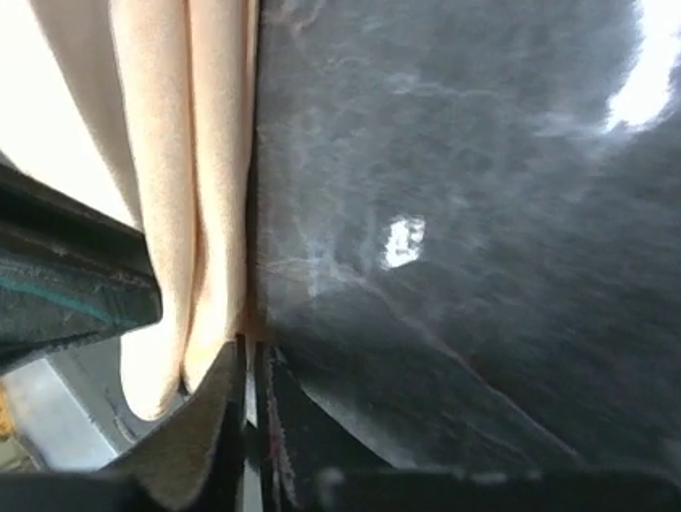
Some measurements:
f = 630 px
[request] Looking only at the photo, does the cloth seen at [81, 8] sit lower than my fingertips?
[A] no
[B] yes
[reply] [A]
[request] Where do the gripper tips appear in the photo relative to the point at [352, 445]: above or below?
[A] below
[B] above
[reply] [B]
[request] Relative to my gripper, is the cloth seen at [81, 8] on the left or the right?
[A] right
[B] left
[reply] [B]
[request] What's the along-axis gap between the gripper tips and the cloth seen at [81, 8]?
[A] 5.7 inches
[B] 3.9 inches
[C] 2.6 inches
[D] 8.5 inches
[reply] [C]
